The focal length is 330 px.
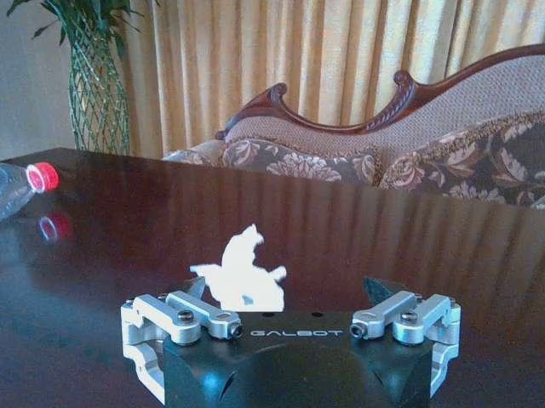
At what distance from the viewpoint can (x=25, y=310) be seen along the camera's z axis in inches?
8.79

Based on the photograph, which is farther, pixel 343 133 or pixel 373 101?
pixel 373 101

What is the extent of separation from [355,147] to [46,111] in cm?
220.6

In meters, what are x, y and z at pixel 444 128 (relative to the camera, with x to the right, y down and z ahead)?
(0.732, -0.326, 1.390)

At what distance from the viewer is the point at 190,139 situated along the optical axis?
8.070 feet

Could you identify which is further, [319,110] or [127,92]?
[127,92]

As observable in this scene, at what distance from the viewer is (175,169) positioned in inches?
20.17

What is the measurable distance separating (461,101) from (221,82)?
59.17 inches

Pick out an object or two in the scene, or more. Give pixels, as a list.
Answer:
- white scrap (241, 274)

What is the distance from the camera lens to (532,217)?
37.6 cm

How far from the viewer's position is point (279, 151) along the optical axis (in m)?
1.476

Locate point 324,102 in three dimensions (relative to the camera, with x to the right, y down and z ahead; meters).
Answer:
(0.348, -0.654, 2.091)

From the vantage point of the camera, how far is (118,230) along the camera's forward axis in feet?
1.073

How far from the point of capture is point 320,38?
197.6cm

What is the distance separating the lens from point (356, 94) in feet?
6.619

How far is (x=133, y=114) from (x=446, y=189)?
2234 mm

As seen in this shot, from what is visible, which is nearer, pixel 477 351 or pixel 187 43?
pixel 477 351

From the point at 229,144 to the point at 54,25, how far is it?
1793 millimetres
